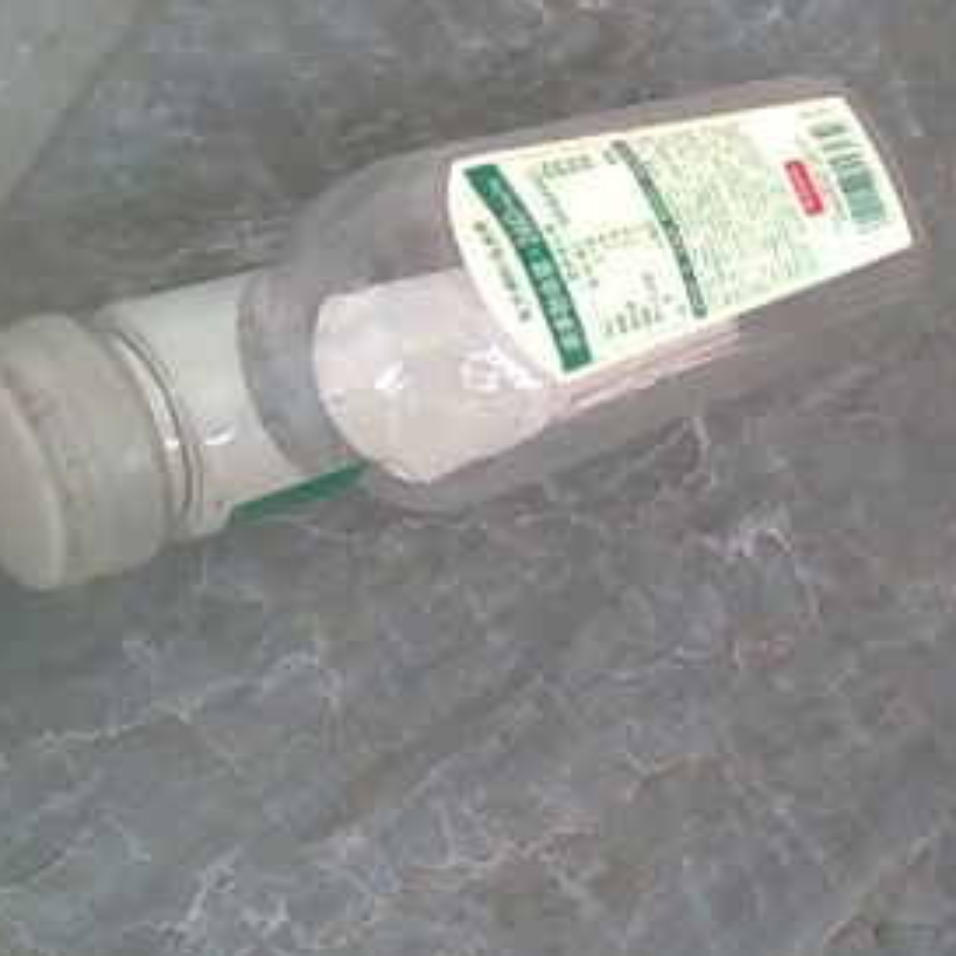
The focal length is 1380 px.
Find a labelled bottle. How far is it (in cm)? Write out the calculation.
Position in the image: (488, 313)
Edges: (371, 164), (489, 494)
Size in pixels = √((489 − 371)² + (494 − 164)²) = 350 px
Physical size ≈ 6.2 cm
Depth = focal length × physical size ÷ size in pixels = 1380 × 6.2 ÷ 350 = 24.4 cm
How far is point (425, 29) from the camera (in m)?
0.33
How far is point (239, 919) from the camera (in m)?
0.24
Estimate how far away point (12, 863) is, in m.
0.22
